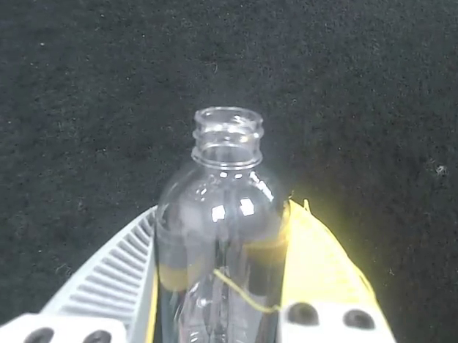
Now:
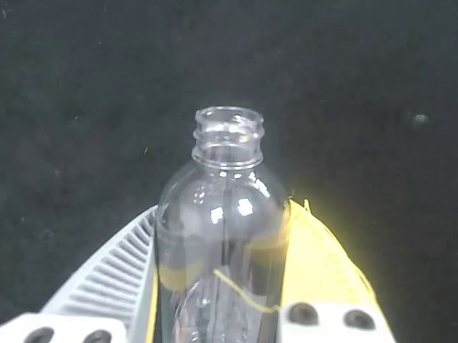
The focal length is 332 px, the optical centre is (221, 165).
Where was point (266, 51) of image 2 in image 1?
[301, 84]
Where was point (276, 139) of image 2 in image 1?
[307, 176]
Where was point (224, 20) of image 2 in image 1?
[261, 49]
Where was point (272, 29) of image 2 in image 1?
[308, 62]
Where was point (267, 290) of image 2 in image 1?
moved
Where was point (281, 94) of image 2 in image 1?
[313, 129]
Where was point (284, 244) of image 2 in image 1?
moved
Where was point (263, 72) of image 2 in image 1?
[297, 105]
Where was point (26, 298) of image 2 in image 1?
hidden
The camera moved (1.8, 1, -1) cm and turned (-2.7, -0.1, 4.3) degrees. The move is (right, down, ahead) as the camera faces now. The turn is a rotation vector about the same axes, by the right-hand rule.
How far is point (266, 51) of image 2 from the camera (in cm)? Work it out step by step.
Same point in image 1: (301, 84)
Lens distortion: small
Corrected for the turn = (301, 84) rotated by (2.7, 0.1, -4.3) degrees = (296, 61)
Parallax in x = 296 - 266 = 30 px
Pixels from centre = 296 - 221 = 75 px
Depth = (focal length * move right - pixels from centre * move ahead) / parallax = (332 * 1.8 - 75 * (-1)) / 30 = (597.6 - (-75)) / 30 = 672.6 / 30 = 22.4 cm
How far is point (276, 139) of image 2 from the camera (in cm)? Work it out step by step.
Same point in image 1: (307, 176)
Lens distortion: small
Corrected for the turn = (307, 176) rotated by (2.7, 0.1, -4.3) degrees = (308, 154)
Parallax in x = 308 - 276 = 32 px
Pixels from centre = 308 - 221 = 87 px
Depth = (focal length * move right - pixels from centre * move ahead) / parallax = (332 * 1.8 - 87 * (-1)) / 32 = (597.6 - (-87)) / 32 = 684.6 / 32 = 21.4 cm
